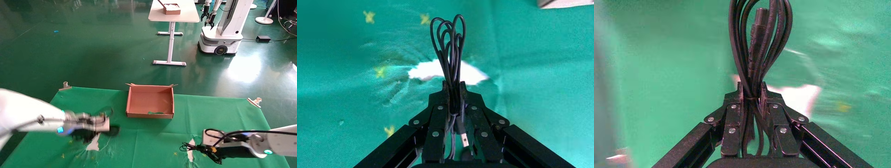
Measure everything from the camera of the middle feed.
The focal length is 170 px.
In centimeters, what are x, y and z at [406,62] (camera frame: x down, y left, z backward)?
(-2.7, 4.9, -20.8)

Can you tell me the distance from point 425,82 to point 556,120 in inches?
8.25

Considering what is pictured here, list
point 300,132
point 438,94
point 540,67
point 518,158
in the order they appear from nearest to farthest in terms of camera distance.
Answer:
1. point 518,158
2. point 438,94
3. point 300,132
4. point 540,67

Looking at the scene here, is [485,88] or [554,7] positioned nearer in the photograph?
[485,88]

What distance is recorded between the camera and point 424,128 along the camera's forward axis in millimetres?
100

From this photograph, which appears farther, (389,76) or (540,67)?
(540,67)

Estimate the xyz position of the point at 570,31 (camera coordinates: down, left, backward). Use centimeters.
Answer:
(-8.4, -20.1, -27.0)

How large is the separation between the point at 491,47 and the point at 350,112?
0.655ft

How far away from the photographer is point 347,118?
0.191 meters

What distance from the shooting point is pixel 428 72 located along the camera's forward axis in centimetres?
21.4

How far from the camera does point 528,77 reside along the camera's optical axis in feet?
0.818

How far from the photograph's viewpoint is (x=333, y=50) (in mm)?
188

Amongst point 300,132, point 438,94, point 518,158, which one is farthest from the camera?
point 300,132

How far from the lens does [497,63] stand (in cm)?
23.8

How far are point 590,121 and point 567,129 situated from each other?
4.7cm

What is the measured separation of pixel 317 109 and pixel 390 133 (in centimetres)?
8.5

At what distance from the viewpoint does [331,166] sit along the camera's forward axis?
186mm

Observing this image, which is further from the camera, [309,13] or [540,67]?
[540,67]

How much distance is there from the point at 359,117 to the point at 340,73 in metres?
0.056

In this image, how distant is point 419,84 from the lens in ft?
0.694

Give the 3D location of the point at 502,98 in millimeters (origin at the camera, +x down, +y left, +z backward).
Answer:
(20, -81, -239)

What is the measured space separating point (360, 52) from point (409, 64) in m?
0.059

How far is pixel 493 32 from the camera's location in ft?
0.781
